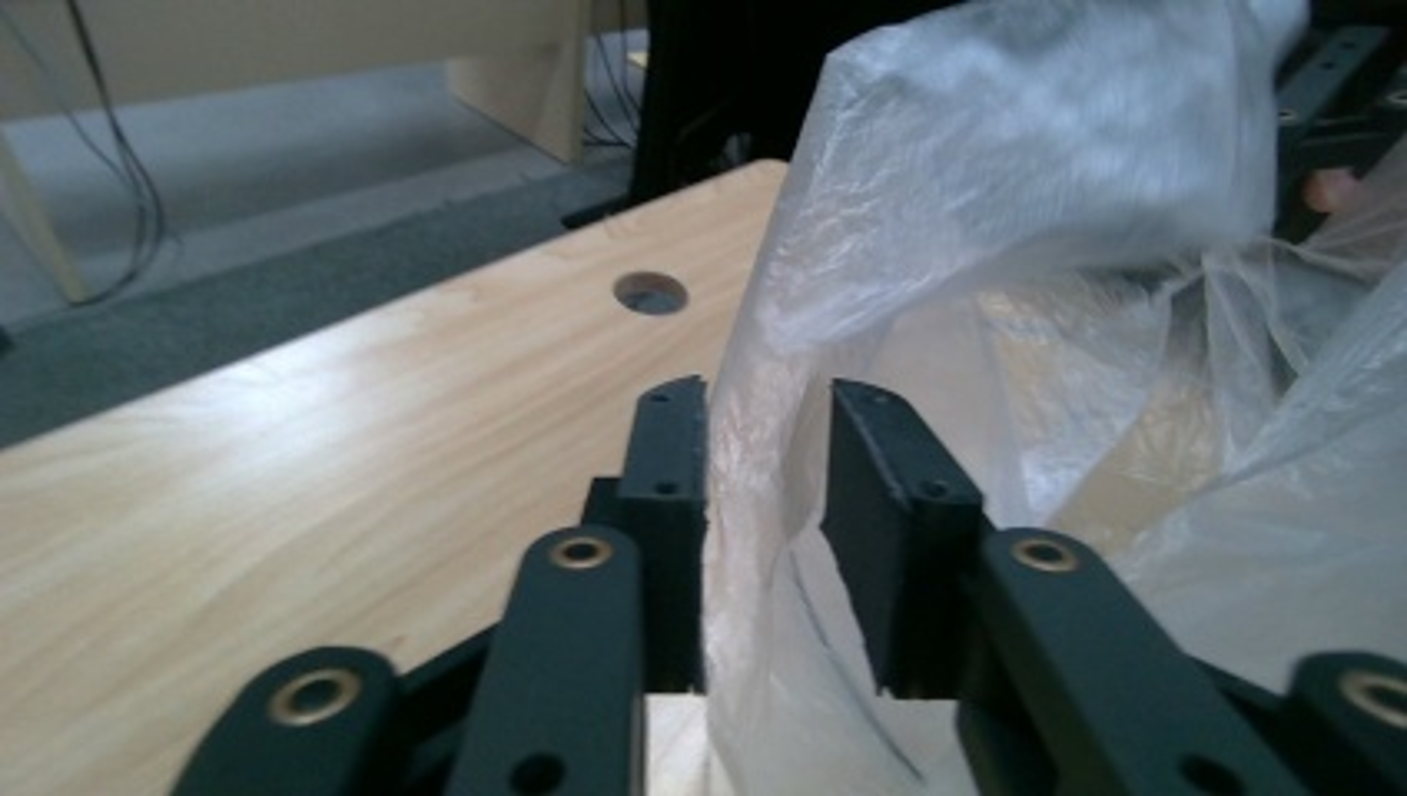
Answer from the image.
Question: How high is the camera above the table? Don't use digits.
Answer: Two hundred seventy millimetres.

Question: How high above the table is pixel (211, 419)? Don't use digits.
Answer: Zero millimetres.

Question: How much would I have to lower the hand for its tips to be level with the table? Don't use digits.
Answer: One hundred ninety millimetres.

